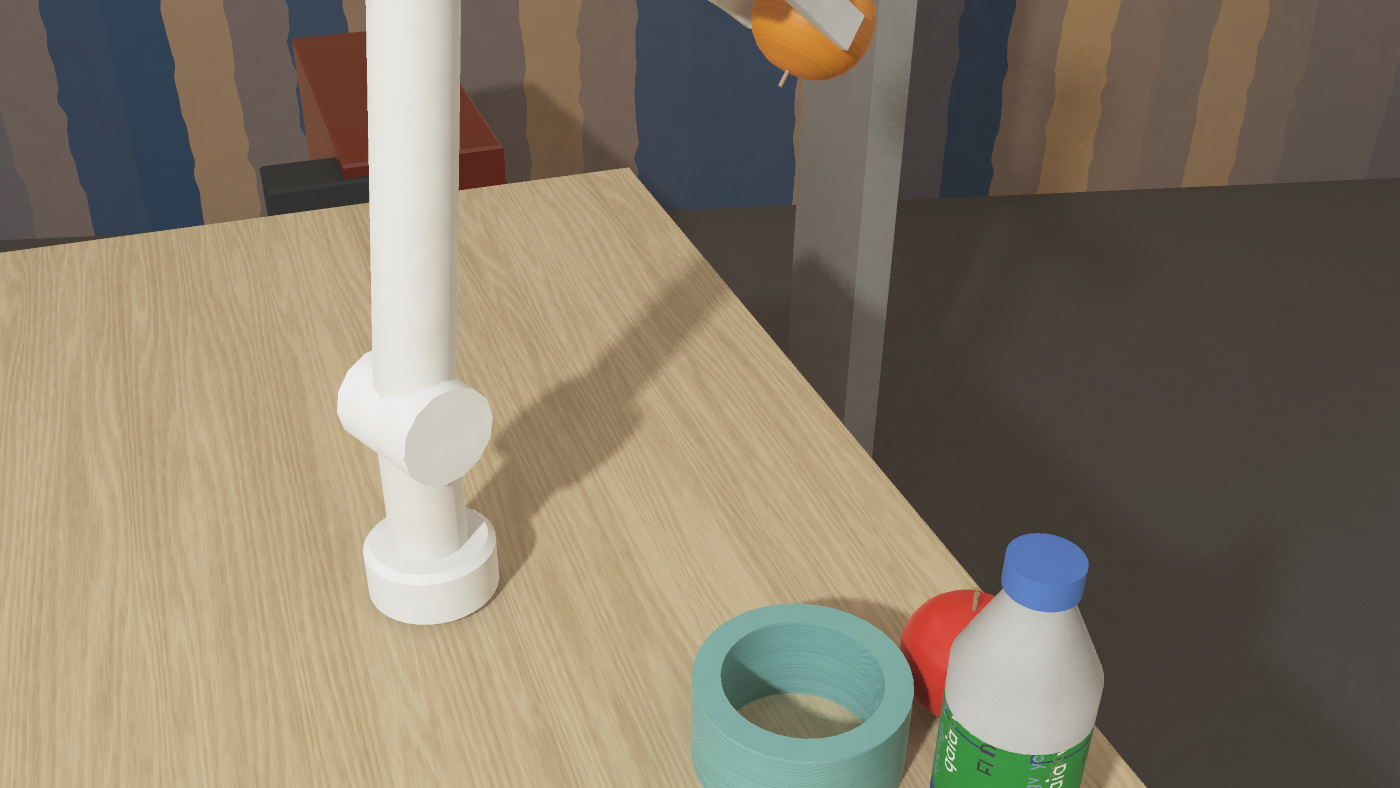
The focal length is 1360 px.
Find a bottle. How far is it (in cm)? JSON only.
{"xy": [1022, 678], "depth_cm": 50.6}
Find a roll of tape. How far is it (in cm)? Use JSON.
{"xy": [800, 666], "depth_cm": 67.8}
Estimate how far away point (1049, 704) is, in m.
0.506
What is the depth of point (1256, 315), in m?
2.721
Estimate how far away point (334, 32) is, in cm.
278.7
